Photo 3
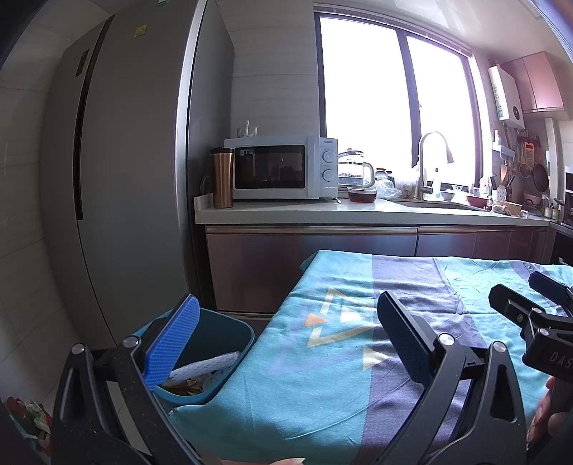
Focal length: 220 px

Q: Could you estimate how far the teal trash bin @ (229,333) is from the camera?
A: 35.4 cm.
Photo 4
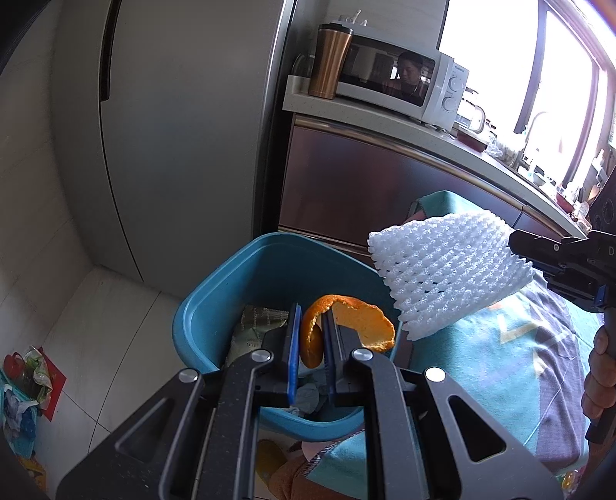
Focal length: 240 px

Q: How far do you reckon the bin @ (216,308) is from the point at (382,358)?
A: The distance is about 20.7 cm.
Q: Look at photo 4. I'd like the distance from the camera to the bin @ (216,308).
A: Its depth is about 23.7 cm.
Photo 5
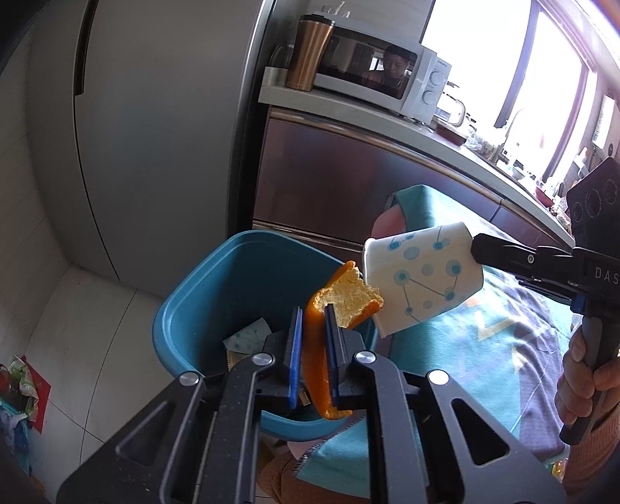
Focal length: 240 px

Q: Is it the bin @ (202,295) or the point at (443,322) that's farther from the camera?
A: The bin @ (202,295), it's more distant.
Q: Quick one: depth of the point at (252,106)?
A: 44.6 cm or so.
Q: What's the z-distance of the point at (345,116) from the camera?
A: 46.1 cm.
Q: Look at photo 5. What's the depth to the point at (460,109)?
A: It's roughly 72.5 cm from the lens.
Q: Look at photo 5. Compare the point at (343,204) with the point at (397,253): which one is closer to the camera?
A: The point at (397,253) is the nearer one.
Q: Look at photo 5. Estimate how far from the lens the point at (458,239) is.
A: It's 13.4 cm away.
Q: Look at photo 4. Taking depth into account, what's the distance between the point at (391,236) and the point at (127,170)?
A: Estimated: 69.3 cm.
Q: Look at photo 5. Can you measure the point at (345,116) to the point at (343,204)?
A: 23.1 cm
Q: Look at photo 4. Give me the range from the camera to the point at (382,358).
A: The camera is 7.6 cm from the point at (382,358).
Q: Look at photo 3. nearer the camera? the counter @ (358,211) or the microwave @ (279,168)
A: The counter, by the look of it.
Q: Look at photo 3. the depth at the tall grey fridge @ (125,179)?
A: I'd say 53.3 cm.
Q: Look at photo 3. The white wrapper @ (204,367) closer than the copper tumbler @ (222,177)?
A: yep
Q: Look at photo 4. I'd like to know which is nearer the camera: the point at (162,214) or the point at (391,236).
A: The point at (391,236).
